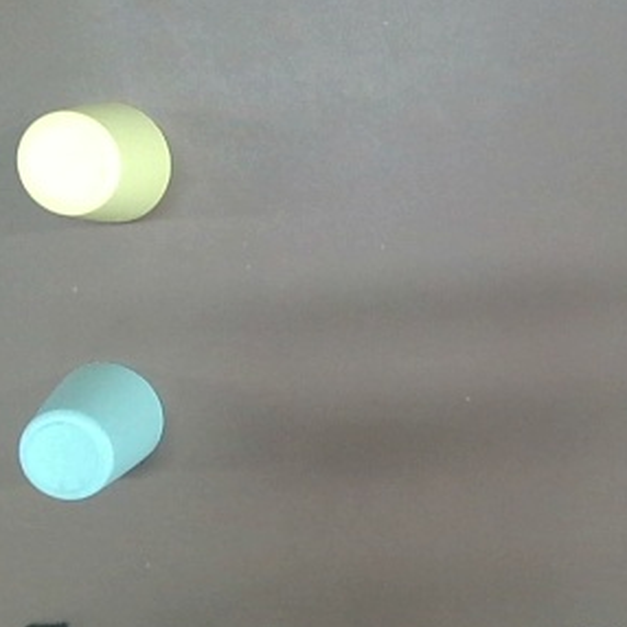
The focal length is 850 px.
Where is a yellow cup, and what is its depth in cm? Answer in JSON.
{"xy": [97, 161], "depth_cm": 46.2}
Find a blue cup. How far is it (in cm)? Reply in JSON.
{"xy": [97, 426], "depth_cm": 49.7}
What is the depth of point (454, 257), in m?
0.56
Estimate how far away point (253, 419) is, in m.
0.58
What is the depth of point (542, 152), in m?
0.55
